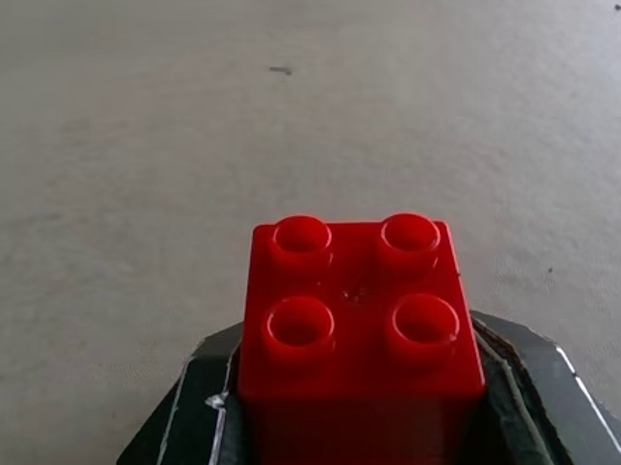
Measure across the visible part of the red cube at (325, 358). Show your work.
True span: about 3.0 cm
Edges: (240, 358), (478, 358)
Span in pixels = 478 - 240 = 238 px
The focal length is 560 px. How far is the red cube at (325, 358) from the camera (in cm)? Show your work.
Depth = focal length * true span / span in pixels = 560 * 3.0 / 238 = 7.1 cm
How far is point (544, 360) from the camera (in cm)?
7.1
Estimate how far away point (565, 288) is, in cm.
12.4
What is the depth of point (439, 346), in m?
0.067
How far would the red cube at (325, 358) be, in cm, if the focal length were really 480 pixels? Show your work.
Depth = focal length * true span / span in pixels = 480 * 3.0 / 238 = 6.1 cm
